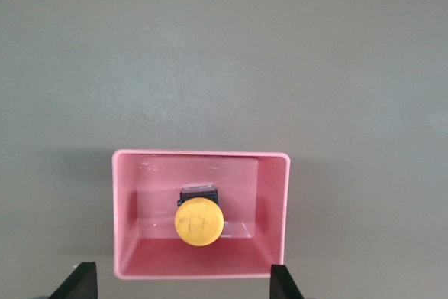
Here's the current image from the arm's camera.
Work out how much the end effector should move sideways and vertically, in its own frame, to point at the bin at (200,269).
right by 0.007 m, down by 0.046 m

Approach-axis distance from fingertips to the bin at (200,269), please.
0.095 m

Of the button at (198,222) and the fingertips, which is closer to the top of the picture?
the button at (198,222)

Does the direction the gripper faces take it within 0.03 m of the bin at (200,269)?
no

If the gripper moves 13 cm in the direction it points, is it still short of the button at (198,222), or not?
no

